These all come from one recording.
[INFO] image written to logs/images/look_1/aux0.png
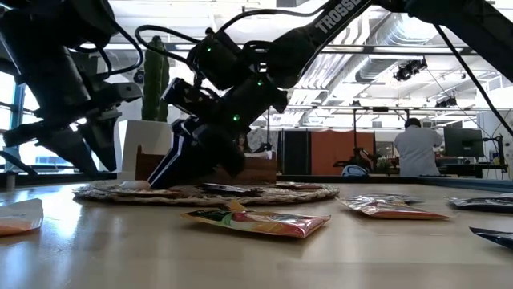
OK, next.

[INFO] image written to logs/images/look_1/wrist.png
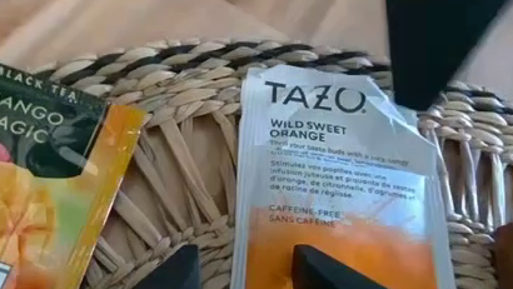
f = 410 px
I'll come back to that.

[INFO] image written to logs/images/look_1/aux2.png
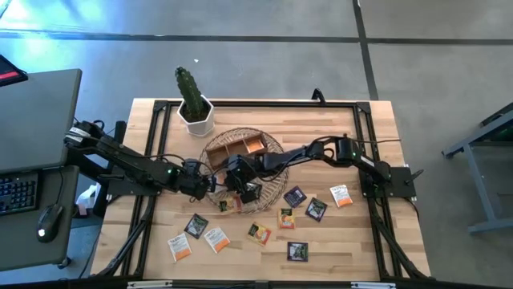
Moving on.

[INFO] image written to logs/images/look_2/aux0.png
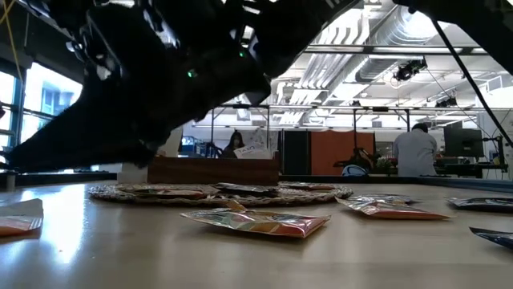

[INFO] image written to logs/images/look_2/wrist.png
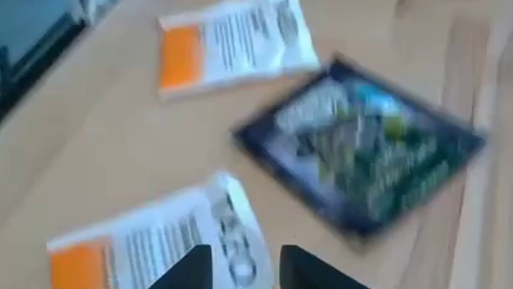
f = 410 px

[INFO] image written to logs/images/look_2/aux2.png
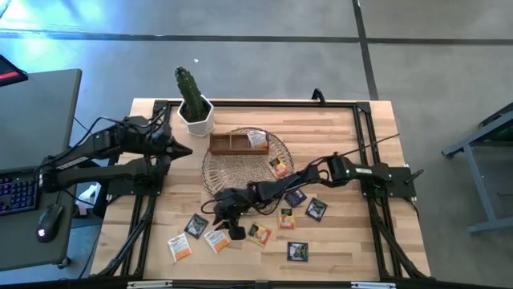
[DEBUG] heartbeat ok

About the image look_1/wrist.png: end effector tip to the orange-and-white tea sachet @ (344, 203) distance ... 0.03m.
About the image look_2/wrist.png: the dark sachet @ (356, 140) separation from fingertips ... 0.07m.
